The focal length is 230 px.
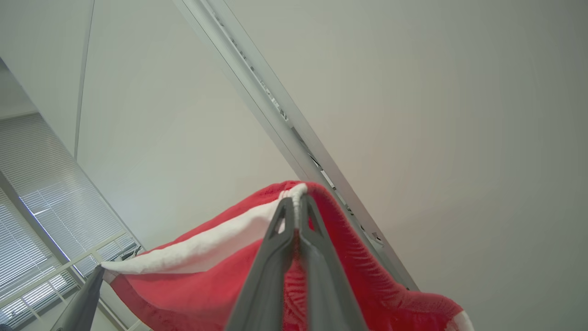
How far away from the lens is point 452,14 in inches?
9.00

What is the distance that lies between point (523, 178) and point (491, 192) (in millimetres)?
35

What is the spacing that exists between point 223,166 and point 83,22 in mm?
507

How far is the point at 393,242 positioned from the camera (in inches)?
14.96

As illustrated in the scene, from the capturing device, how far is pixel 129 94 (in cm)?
57.0

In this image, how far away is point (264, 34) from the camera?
0.34 metres

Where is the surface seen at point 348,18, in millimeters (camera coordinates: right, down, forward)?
(69, -208, 280)

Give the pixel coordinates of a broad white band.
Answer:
(207,248)

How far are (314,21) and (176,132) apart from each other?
41.0 cm

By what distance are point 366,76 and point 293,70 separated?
0.369 feet

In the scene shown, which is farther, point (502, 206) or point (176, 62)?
point (176, 62)

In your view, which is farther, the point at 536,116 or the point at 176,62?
the point at 176,62

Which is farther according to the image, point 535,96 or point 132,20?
point 132,20

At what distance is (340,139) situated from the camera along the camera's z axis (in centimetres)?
35.6

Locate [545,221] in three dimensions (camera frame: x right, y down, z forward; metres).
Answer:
(0.301, 0.045, 0.256)

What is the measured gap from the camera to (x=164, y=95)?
0.51m

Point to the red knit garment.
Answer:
(193,293)

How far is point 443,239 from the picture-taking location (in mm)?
333

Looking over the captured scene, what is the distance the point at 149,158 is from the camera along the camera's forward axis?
66.3cm
